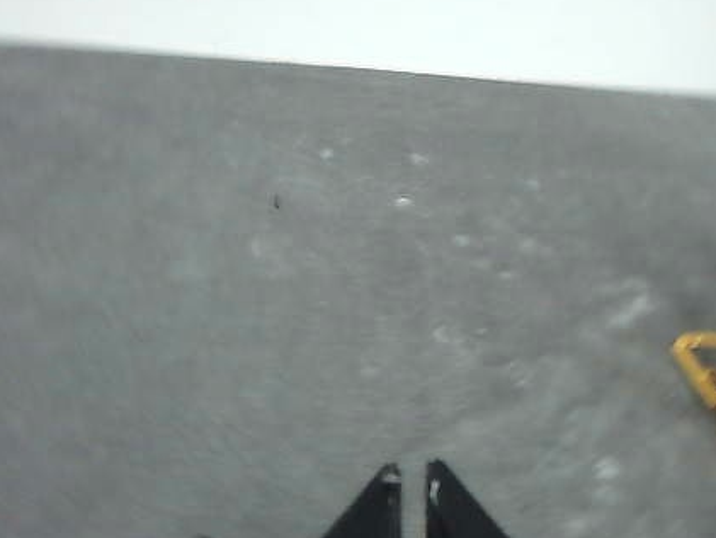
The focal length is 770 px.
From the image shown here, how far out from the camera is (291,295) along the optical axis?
0.380 meters

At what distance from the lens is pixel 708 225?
48.7cm

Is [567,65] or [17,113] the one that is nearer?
[17,113]

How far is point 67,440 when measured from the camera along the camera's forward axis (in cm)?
28.8

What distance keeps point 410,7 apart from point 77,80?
0.915 feet

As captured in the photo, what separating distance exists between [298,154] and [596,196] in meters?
0.201

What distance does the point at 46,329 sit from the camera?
0.342 meters

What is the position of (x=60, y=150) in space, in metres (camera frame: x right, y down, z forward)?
(-0.182, -0.072, 0.495)

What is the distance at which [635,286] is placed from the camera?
0.414 meters

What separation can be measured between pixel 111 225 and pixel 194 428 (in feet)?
0.538

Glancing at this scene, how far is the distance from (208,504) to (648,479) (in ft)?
0.546

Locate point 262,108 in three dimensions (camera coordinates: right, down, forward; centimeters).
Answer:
(-7.1, -12.1, 59.3)

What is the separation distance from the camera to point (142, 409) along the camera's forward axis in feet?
1.000

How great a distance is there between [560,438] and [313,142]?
0.305 meters

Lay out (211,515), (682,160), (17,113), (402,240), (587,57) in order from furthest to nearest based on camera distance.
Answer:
(587,57)
(682,160)
(17,113)
(402,240)
(211,515)

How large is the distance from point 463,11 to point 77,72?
321 mm

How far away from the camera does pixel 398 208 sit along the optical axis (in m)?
0.470

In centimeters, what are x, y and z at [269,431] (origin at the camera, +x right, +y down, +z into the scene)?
(-3.4, 6.3, 29.9)

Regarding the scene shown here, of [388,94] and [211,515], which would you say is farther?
[388,94]

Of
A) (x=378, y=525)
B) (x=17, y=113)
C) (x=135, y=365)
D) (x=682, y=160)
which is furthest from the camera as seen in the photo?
(x=682, y=160)

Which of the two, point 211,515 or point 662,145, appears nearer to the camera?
point 211,515

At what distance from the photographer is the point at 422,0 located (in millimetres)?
676

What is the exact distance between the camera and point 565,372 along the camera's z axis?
34.5 cm
